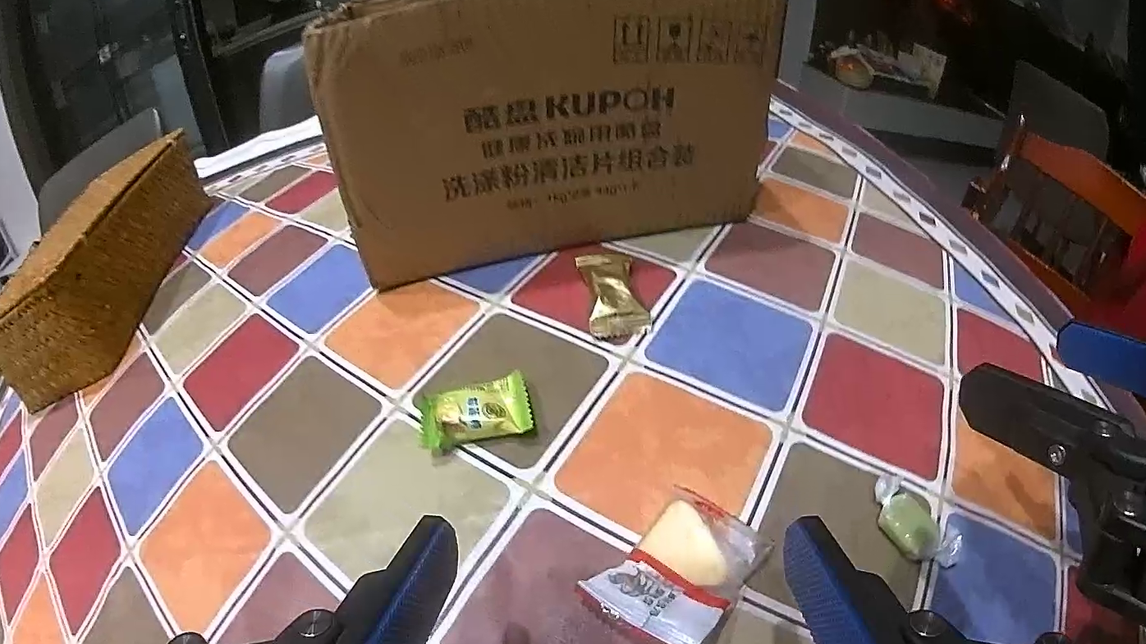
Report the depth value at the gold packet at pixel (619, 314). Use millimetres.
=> Close to 236 millimetres.
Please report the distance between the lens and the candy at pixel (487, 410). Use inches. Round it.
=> About 8 inches from the camera.
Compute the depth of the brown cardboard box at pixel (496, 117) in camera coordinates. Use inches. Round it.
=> I'd estimate 8 inches.
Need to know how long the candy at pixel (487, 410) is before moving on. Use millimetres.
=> Estimated 44 millimetres.
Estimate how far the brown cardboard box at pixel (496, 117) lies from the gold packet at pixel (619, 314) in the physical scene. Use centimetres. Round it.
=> Best guess: 11 centimetres.
